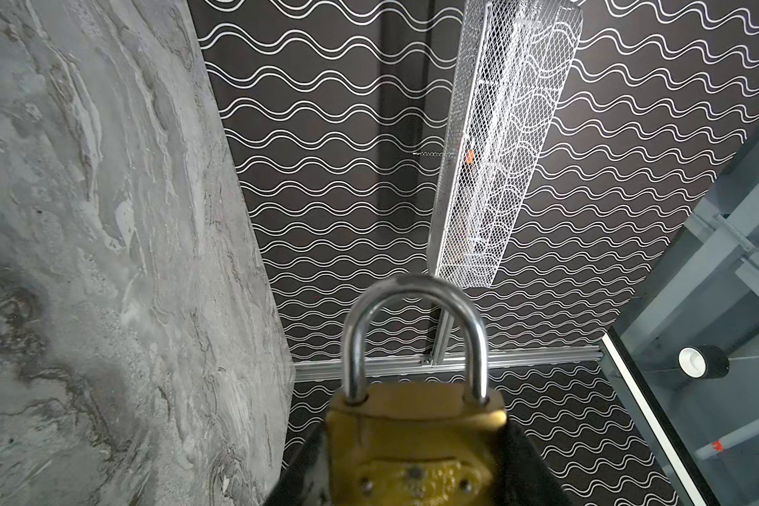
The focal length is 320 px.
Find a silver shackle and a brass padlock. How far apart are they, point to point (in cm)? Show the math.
Silver shackle: pixel (405, 284), depth ≈ 8.4 cm
Brass padlock: pixel (414, 472), depth ≈ 8.2 cm
Difference in the image plane ≈ 4.5 cm
Depth difference = 8.4 − 8.2 = 0.2 cm
Distance = √(difference in the image plane² + depth difference²) = √(4.5² + 0.2²) = 4.5 cm
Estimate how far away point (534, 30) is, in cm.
33.5
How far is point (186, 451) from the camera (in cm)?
33.9
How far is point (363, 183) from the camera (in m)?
0.573
